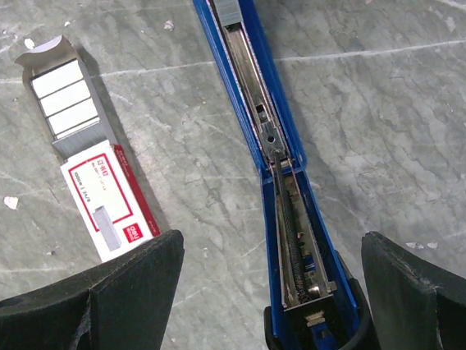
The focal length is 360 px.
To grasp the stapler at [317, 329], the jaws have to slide right.
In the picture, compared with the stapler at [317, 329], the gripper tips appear higher.
